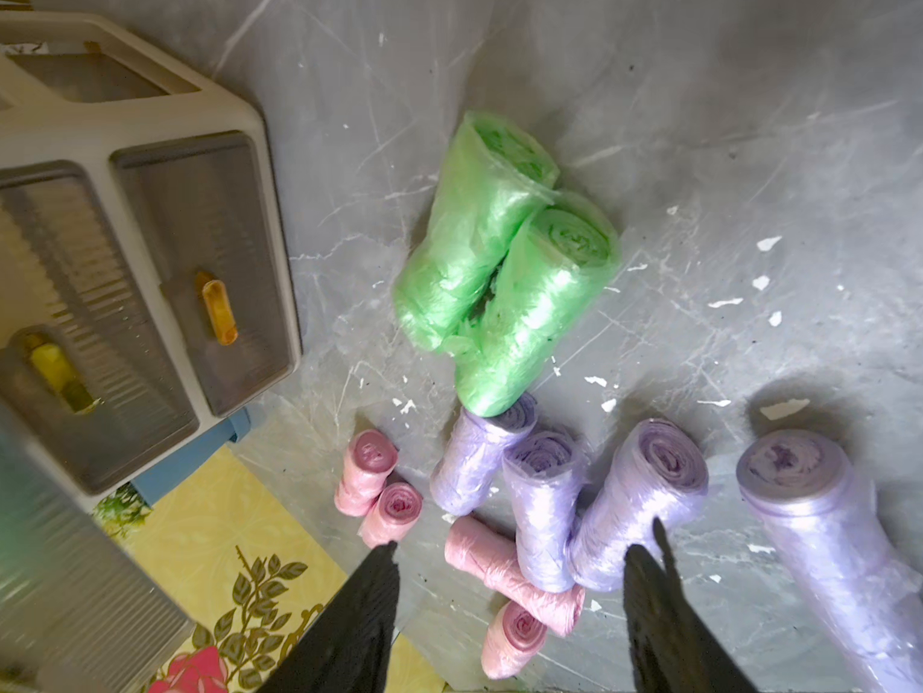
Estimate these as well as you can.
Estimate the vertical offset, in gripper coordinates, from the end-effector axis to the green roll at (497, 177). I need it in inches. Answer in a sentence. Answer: In the gripper's frame, the vertical correction needed to align with the green roll at (497, 177) is 3 inches up.
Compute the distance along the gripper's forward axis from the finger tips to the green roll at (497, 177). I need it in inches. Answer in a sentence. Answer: Only counting the approach direction, the green roll at (497, 177) is forward of the fingertip plane by 3 inches.
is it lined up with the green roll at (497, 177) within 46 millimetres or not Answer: no
